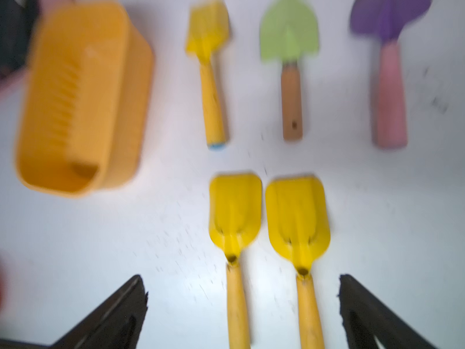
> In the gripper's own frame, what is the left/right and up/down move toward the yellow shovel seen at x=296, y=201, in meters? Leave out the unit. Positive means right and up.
+0.064, -0.040
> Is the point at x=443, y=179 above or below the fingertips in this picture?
above
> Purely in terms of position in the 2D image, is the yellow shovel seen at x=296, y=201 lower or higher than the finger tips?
higher
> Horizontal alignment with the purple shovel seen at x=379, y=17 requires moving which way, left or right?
right
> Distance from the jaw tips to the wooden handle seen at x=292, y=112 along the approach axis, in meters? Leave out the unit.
0.178
